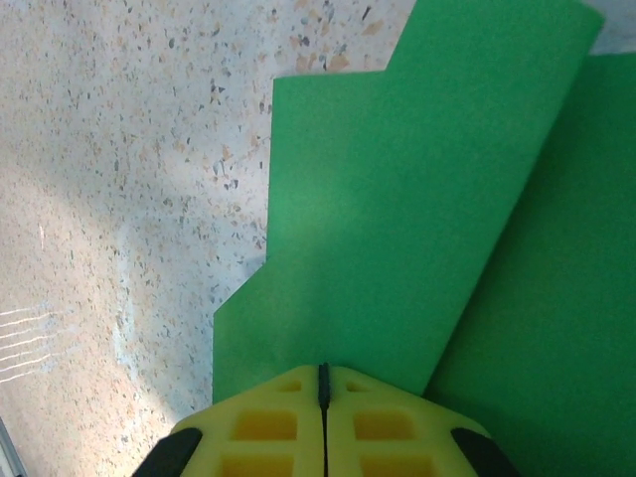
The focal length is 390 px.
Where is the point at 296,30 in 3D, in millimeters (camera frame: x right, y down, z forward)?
(-5, -49, 88)

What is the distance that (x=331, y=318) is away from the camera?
87mm

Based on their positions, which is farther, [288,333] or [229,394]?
[229,394]

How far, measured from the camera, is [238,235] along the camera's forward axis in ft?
0.371

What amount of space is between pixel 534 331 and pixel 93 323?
0.708ft

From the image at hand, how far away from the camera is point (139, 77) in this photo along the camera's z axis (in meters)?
0.140

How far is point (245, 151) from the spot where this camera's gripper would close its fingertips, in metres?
0.064

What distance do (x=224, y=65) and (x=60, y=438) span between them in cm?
32.3

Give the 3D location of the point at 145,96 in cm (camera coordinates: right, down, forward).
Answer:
(-6.3, -5.2, 13.9)

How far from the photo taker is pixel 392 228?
0.242 feet

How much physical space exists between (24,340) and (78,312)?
17.0 cm

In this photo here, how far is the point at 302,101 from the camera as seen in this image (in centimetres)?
8.9

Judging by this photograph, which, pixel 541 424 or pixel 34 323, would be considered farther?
pixel 34 323

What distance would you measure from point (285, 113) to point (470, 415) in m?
0.075

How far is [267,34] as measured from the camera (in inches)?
3.73

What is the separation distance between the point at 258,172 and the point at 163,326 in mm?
84

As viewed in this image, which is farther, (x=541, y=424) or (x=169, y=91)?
(x=169, y=91)

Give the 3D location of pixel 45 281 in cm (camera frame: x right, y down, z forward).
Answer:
(-18.8, 2.7, 26.4)

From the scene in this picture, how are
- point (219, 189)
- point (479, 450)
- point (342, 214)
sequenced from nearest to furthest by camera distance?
point (479, 450) < point (342, 214) < point (219, 189)

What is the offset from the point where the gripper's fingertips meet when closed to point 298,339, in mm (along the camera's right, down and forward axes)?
(-7, -11, 3)

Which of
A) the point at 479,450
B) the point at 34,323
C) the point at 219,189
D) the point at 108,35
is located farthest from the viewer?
the point at 34,323

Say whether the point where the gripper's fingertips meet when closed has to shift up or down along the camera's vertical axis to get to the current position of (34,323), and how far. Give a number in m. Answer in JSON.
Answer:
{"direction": "down", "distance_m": 0.029}

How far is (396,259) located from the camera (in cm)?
7.4

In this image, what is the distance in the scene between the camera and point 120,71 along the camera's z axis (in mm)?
149

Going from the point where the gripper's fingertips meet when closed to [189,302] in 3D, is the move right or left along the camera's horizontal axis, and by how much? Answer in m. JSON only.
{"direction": "left", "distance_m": 0.047}

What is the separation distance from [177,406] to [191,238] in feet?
0.238

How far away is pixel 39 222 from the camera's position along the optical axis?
0.833 feet
